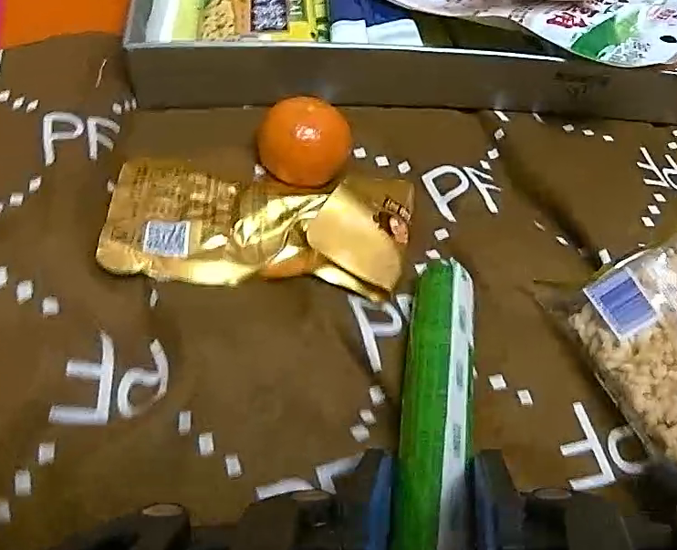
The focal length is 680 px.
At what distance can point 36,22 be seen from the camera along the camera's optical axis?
0.27 metres

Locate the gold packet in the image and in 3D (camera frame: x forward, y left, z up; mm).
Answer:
[244, 236], at (207, 29, 12)

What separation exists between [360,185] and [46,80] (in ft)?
0.44

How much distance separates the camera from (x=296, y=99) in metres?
0.24

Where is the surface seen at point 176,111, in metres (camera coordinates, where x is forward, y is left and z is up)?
(0.262, 0.066, 0.065)

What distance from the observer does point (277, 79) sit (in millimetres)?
259

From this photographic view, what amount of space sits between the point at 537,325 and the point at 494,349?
19 millimetres

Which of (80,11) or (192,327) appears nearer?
(192,327)

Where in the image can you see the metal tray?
[482,86]

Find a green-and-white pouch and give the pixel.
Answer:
(620, 26)

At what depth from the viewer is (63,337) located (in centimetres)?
16.2

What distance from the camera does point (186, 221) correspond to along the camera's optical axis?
20.7 centimetres

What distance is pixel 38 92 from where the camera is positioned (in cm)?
24.0

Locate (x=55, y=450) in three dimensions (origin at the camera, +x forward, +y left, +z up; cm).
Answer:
(14.8, 6.9, -4.0)

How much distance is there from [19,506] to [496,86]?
230mm

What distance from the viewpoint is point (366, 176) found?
0.817 ft

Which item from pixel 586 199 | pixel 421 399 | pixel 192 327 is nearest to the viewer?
pixel 421 399

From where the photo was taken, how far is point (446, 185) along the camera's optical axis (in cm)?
24.6

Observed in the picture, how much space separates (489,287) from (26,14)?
24.0 cm

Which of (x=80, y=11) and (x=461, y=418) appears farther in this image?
(x=80, y=11)

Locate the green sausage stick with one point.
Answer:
(432, 389)
